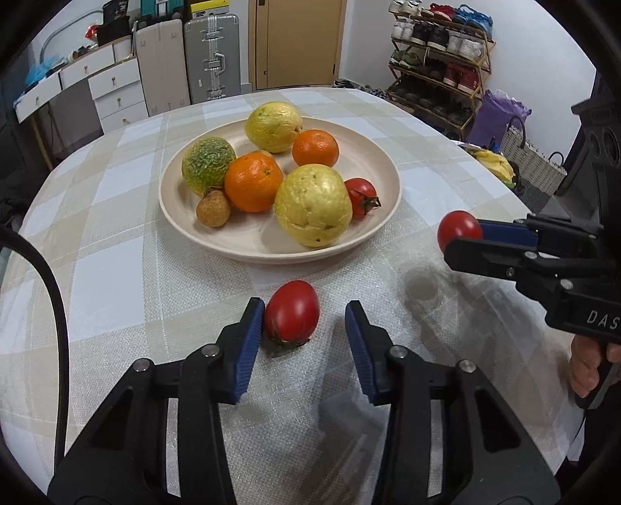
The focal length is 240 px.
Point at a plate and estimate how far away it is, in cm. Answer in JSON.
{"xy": [380, 163], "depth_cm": 20.6}
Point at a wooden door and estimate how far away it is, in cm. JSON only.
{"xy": [297, 42], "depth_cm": 155.5}
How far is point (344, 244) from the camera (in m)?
0.128
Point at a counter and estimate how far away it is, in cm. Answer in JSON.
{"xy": [108, 272], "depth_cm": 13.3}
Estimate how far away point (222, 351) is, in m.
0.075
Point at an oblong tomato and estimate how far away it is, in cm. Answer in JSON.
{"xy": [291, 313], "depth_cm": 10.6}
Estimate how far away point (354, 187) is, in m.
0.163
